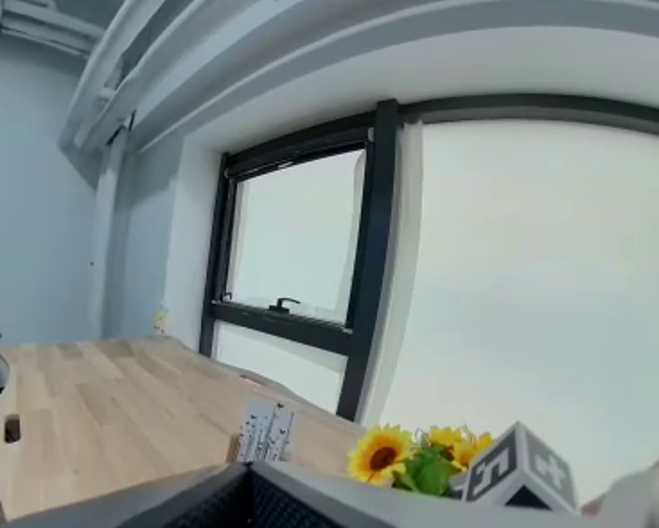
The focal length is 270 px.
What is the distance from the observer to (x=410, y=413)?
0.896m

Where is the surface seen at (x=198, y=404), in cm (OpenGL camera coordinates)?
(-29.4, -33.1, -52.3)

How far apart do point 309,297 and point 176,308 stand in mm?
664

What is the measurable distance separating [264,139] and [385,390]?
1226 millimetres

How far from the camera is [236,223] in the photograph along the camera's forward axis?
1.397 meters

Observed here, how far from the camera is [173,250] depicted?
1161 millimetres

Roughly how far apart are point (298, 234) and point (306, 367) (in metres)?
0.573

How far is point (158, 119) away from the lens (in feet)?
4.385

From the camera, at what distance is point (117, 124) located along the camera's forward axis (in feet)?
4.069

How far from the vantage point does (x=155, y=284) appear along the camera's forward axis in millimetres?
1180

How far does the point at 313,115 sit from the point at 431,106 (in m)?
0.450

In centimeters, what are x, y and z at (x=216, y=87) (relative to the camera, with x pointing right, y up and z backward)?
(-46.6, 86.7, -114.3)

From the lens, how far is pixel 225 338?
1.329 m

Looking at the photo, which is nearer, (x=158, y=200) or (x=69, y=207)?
(x=158, y=200)

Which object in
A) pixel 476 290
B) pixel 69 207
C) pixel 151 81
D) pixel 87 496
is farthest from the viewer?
pixel 69 207

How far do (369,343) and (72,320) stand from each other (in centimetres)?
208.1

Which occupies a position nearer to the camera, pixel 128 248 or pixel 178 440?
pixel 178 440

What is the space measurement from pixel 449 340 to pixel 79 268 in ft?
7.561

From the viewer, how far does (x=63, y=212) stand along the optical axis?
136.3 cm

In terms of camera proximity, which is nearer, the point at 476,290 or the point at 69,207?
the point at 476,290

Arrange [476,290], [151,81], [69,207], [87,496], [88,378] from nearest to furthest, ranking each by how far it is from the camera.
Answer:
1. [87,496]
2. [88,378]
3. [476,290]
4. [151,81]
5. [69,207]

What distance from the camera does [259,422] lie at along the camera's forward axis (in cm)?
36.3

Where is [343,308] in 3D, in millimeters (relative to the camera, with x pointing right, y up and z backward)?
(58, -166, -1061)
